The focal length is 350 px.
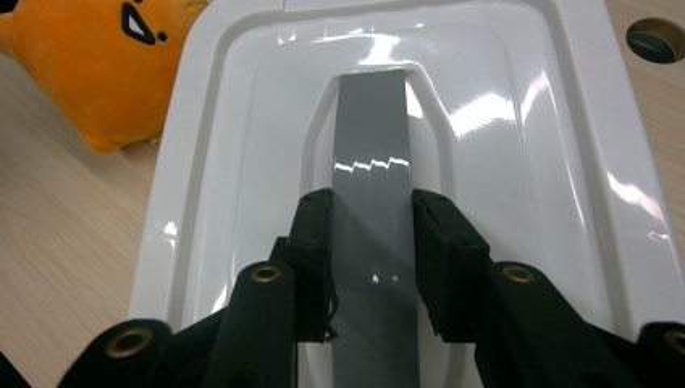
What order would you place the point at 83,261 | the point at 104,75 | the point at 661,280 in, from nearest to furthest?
1. the point at 661,280
2. the point at 104,75
3. the point at 83,261

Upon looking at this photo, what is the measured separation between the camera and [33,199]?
308mm

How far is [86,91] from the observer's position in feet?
0.81

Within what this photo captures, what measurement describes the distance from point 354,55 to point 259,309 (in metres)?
0.15

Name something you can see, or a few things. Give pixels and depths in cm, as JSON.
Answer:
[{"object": "box lid", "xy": [516, 162], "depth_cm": 14.5}, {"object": "plush", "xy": [97, 73], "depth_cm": 24.2}]

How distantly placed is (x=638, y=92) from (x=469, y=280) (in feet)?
1.05

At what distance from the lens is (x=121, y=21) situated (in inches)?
9.21

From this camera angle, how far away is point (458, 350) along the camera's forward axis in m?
0.11

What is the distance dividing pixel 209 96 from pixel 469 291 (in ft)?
0.53

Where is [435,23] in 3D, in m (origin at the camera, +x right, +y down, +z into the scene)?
(0.048, -0.087, 0.179)

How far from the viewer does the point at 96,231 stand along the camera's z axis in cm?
29.2

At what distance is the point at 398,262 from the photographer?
0.322 ft

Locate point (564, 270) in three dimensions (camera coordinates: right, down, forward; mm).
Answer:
(75, 26, 117)

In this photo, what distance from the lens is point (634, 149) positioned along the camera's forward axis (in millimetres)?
118

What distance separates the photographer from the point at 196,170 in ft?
0.56

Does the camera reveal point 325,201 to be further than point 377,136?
No

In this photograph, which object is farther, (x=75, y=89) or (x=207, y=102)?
(x=75, y=89)

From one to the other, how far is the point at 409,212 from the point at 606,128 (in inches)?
3.25
